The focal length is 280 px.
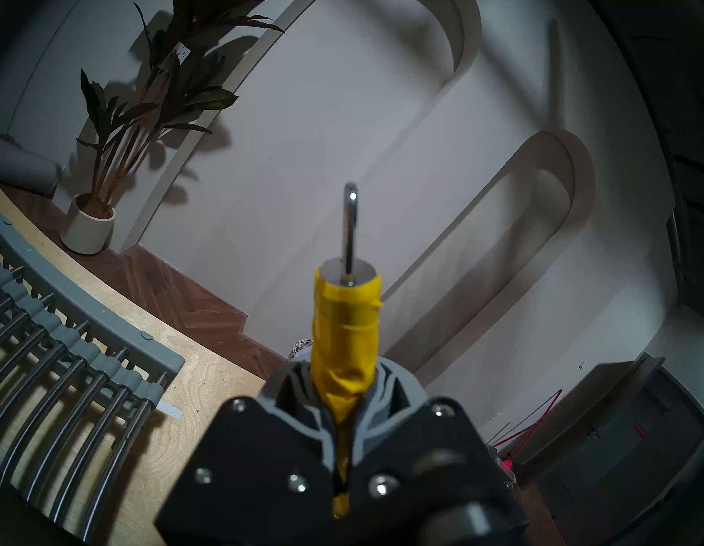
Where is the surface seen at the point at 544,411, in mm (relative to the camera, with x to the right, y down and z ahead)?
(2123, 1516, 2726)

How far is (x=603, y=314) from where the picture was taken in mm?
2313

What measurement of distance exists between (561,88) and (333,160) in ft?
4.485

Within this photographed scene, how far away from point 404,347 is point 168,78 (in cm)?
207.3

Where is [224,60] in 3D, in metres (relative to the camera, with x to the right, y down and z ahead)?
(-0.545, -0.913, 1.037)

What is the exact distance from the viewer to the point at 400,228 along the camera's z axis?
58.22 inches

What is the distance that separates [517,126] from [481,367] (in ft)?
5.235

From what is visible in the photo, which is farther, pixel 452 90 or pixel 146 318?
pixel 452 90

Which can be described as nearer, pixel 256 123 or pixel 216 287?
pixel 256 123

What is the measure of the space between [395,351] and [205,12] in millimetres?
2165

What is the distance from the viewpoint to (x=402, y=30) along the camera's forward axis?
1.255m

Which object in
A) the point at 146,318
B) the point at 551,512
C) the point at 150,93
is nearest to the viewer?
the point at 146,318

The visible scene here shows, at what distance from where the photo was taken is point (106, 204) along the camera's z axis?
1.134 metres

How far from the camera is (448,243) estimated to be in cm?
176.3

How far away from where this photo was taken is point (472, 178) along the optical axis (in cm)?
142.7

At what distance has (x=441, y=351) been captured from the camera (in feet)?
6.681

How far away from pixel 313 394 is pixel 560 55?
2.061m

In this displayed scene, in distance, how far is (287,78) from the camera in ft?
4.202

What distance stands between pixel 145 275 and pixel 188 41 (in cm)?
112.4

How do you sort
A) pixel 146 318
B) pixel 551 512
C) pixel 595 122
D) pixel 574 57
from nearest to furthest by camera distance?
pixel 146 318 → pixel 574 57 → pixel 595 122 → pixel 551 512

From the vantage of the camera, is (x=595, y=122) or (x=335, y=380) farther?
(x=595, y=122)

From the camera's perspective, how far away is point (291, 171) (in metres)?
1.458

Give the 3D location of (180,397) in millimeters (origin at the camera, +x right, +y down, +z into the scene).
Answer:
(-174, 126, 256)
